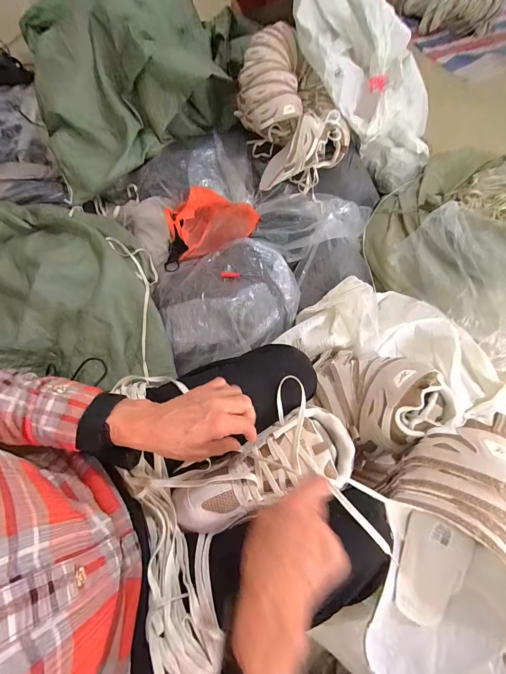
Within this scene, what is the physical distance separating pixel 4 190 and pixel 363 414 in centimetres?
111.8

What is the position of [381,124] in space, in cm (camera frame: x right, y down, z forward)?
(37.0, -61.5, 86.2)

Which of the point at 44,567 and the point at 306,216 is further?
the point at 306,216

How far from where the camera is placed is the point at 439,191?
95.1 centimetres

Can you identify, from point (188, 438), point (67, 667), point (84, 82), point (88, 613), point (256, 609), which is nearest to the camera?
point (67, 667)

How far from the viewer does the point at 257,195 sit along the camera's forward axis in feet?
3.103

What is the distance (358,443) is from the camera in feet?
1.556

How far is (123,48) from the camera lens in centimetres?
79.2

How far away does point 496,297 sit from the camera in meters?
0.781

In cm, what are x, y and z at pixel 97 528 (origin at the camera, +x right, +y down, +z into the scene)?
(-14.0, 17.3, 26.9)

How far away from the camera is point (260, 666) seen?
0.203m

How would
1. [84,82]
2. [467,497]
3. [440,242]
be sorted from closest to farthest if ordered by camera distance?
[467,497], [440,242], [84,82]

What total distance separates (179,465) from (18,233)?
2.611 ft

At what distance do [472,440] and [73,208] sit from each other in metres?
1.092

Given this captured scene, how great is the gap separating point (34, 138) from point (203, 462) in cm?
136.8

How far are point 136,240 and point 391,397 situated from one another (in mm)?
758

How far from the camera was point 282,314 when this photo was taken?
0.777 meters

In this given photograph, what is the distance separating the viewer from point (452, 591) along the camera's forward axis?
390 mm

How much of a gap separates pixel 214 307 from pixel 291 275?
0.255 metres

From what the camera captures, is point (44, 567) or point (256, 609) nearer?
point (44, 567)

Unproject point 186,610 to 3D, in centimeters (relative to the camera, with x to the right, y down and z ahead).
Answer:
(-7.0, 28.8, 31.5)

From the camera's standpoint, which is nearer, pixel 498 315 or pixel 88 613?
pixel 88 613

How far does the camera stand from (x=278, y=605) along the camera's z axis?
0.733 ft
